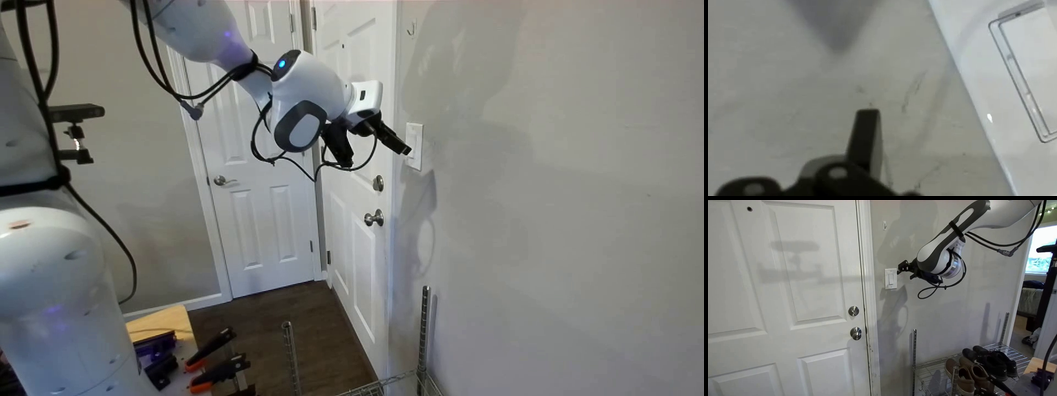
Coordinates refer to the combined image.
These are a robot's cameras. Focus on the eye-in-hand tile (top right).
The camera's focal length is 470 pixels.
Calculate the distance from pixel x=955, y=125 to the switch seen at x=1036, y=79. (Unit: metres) 0.046 metres
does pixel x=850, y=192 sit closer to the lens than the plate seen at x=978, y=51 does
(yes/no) yes
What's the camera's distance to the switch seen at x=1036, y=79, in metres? 0.226 metres
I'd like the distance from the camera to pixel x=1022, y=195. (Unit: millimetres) 220 millimetres
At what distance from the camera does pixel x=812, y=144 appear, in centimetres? 23.1 centimetres
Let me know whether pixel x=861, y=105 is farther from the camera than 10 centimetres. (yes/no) yes
